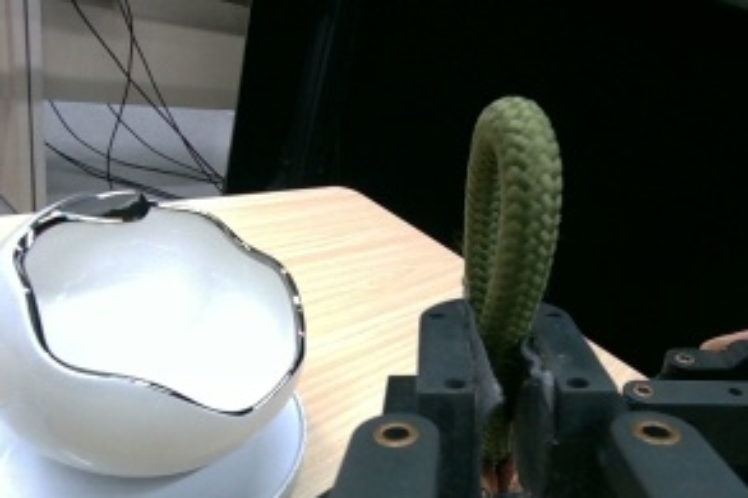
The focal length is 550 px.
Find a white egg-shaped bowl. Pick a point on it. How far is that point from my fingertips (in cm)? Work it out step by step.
Where the fingertips would meet: at (496, 338), depth ≈ 11.2 cm
White egg-shaped bowl: at (136, 315), depth ≈ 28.2 cm
Forward = object depth − fingertip depth = 28.2 − 11.2 = 17.0 cm
Right of the fingertips ≈ -16.8 cm
Down from the fingertips ≈ -0.2 cm
Total distance = √(forward² + right² + down²) = √(17.0² + (-16.8)² + (-0.2)²) = 23.9 cm
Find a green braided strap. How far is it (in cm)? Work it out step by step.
Pixel: (516, 172)
Opposite edges: (513, 98), (513, 358)
Size in pixels = 358 − 98 = 260 px
Actual size ≈ 4.0 cm
Depth = focal length × actual size / size in pixels = 550 × 4.0 / 260 = 8.5 cm
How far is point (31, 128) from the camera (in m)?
1.37
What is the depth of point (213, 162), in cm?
177.9
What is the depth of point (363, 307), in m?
0.46
